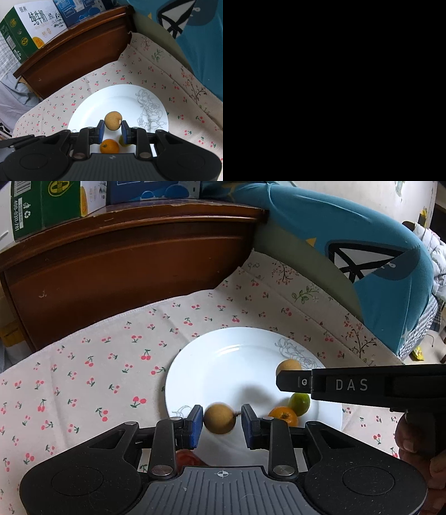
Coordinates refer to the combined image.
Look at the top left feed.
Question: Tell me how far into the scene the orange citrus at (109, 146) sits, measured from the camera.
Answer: Roughly 15.7 cm from the viewpoint.

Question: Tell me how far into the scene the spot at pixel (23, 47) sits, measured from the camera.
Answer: Roughly 26.8 cm from the viewpoint.

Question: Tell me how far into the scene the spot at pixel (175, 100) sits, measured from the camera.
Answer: Roughly 19.1 cm from the viewpoint.

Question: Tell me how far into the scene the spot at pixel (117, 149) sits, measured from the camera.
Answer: Roughly 15.8 cm from the viewpoint.

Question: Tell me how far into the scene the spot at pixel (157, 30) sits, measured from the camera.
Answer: Roughly 18.6 cm from the viewpoint.

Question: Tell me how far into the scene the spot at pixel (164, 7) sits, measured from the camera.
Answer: Roughly 12.3 cm from the viewpoint.

